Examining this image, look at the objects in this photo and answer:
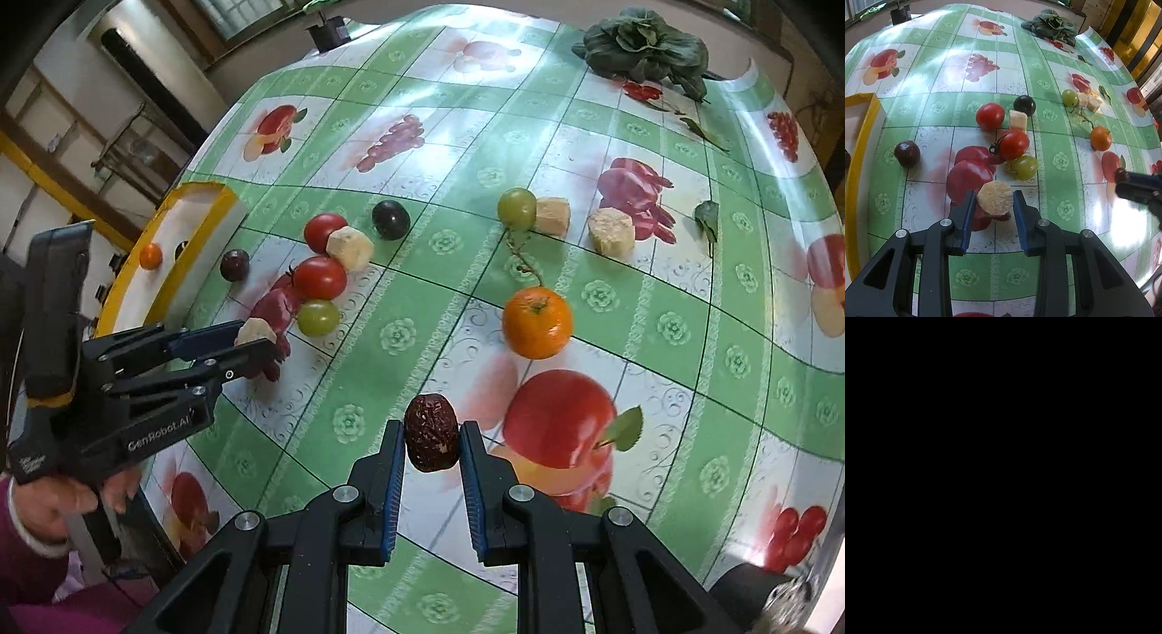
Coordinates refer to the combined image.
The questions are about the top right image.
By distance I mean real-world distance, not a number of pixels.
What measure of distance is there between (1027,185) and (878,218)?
0.558 ft

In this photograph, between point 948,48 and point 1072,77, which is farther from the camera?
point 1072,77

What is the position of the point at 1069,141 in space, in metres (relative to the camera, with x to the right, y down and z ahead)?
(0.089, -0.024, 0.189)

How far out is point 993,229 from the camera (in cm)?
13.3

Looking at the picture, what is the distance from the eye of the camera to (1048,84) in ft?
0.753

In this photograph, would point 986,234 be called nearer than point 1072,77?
Yes

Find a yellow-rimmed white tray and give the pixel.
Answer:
(859,156)

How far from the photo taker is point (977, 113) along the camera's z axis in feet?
0.516

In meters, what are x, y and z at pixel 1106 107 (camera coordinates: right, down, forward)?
(0.217, -0.106, 0.247)

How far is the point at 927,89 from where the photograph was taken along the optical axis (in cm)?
18.4

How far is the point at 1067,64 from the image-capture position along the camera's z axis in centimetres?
28.1

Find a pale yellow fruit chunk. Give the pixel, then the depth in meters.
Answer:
[995, 198], 0.117 meters

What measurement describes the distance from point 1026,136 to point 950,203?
4.01 inches

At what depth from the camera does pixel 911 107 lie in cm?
16.9

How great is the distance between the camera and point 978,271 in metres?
0.114

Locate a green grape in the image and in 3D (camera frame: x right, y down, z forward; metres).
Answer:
(1024, 167), at (0.020, 0.008, 0.143)

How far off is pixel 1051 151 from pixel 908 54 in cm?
30.3

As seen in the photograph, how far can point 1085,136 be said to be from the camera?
20.0cm

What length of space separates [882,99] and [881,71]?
7.1 cm

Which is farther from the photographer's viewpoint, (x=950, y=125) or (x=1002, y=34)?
(x=1002, y=34)
